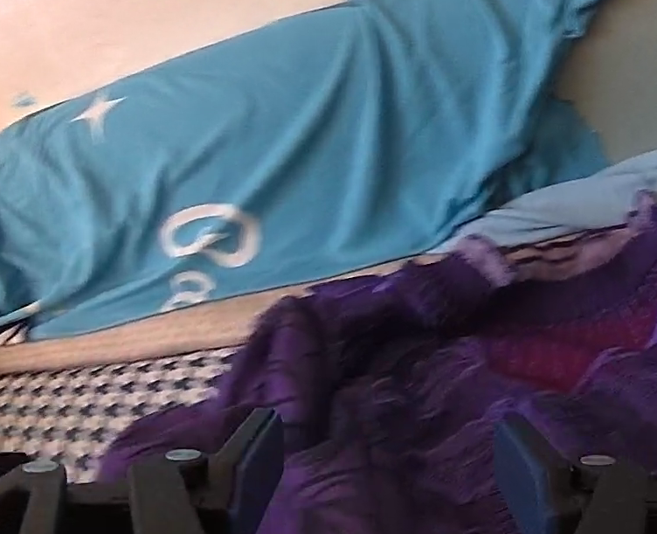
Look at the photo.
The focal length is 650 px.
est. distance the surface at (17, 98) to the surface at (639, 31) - 52.5 cm
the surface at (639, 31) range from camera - 31.0 cm
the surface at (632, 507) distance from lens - 7.6 cm
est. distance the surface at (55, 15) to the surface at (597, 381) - 50.2 cm
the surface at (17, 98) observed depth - 55.2 cm
